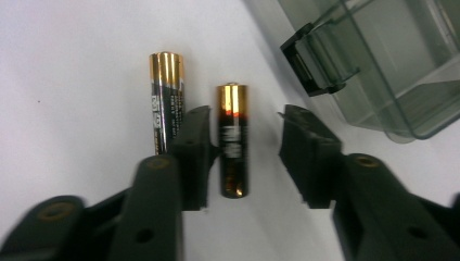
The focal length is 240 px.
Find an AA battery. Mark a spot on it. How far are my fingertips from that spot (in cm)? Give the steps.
Where the fingertips would meet: at (248, 144), depth ≈ 11.2 cm
AA battery: at (166, 62), depth ≈ 9.5 cm
Forward = object depth - fingertip depth = 9.5 - 11.2 = -1.7 cm
Right of the fingertips ≈ -3.4 cm
Down from the fingertips ≈ -3.4 cm
Total distance = sqrt(forward^2 + right^2 + down^2) = sqrt((-1.7)^2 + (-3.4)^2 + (-3.4)^2) = 5.1 cm
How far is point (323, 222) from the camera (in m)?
0.12
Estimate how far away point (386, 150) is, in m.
0.12
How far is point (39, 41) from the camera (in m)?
0.10
